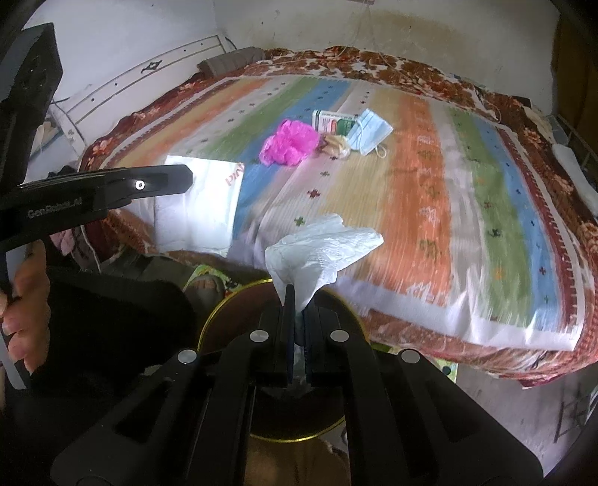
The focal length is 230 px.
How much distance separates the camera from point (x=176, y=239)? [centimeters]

14

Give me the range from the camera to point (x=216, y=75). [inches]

39

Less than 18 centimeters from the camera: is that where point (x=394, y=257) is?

no

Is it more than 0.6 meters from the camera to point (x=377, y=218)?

no

